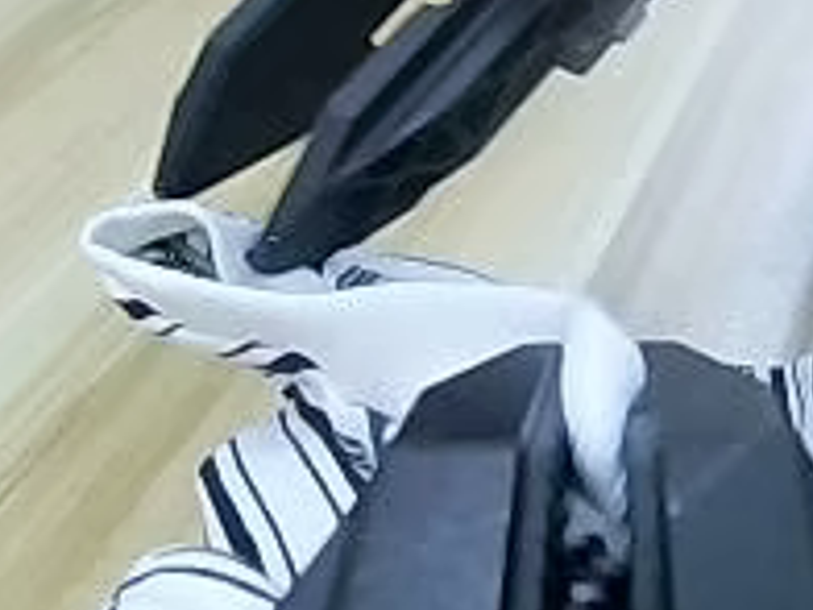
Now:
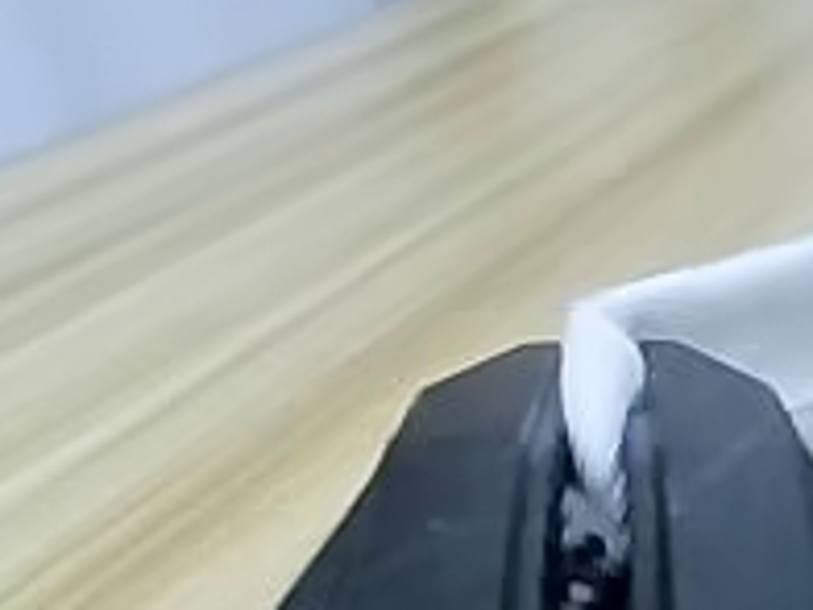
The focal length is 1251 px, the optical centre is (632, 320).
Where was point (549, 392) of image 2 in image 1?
on the gripper
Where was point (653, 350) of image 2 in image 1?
on the gripper
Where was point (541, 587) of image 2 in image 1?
on the gripper
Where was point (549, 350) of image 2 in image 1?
on the gripper
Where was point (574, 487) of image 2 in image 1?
on the gripper
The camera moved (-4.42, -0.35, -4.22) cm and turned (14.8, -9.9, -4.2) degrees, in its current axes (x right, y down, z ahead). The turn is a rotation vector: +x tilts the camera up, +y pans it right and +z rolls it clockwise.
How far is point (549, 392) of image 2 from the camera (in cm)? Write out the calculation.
Match in image 1: it moves with the camera, so can't triangulate
Depth by eye ≈ 8.5 cm
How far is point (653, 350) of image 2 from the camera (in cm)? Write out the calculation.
Match in image 1: it moves with the camera, so can't triangulate
Depth by eye ≈ 8.6 cm
